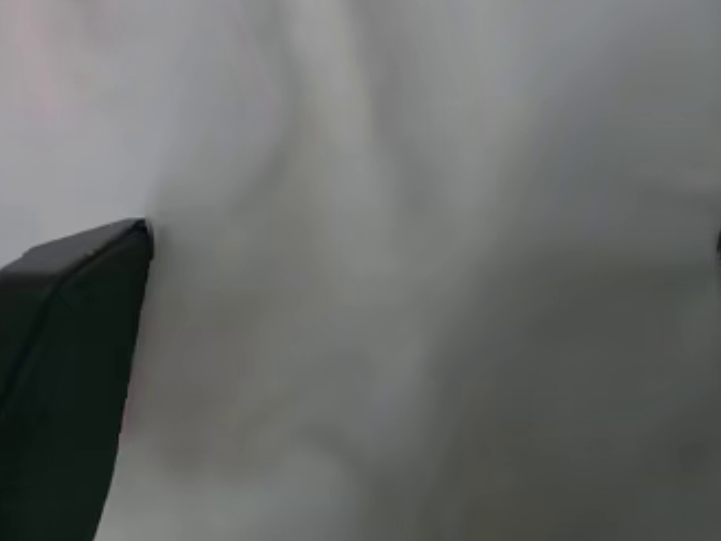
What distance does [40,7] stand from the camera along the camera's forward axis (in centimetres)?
11.4

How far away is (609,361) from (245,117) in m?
0.052

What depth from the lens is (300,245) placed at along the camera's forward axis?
10.4 centimetres

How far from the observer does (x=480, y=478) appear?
0.102 m

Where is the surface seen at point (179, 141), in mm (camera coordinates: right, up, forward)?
(-22, 16, 107)

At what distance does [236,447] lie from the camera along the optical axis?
4.21 inches

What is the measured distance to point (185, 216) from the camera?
0.107m

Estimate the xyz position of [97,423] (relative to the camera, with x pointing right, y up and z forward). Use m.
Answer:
(-0.025, -0.015, 0.085)

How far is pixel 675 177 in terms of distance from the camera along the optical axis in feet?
0.322

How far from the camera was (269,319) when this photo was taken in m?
0.106

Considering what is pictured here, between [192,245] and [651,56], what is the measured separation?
0.191 ft

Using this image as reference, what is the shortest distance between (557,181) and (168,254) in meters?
0.048

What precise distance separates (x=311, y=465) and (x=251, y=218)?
0.030m

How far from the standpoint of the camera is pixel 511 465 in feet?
0.334

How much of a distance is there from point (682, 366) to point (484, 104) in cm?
3.7

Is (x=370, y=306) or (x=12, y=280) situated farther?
(x=370, y=306)

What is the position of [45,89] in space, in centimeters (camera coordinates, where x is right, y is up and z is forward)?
(-4.2, 2.4, 11.3)

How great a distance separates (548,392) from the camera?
102mm

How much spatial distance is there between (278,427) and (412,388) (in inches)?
0.67

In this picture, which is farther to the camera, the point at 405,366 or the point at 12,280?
the point at 405,366
